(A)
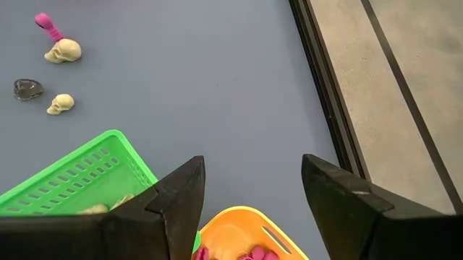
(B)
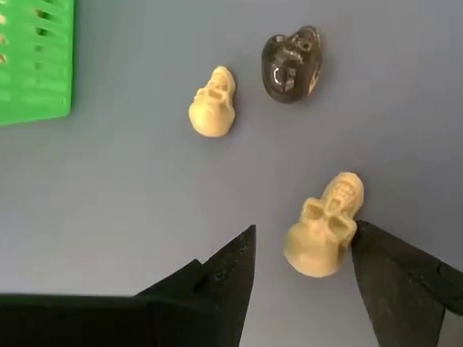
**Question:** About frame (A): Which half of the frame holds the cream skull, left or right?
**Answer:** left

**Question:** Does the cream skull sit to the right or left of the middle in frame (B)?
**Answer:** right

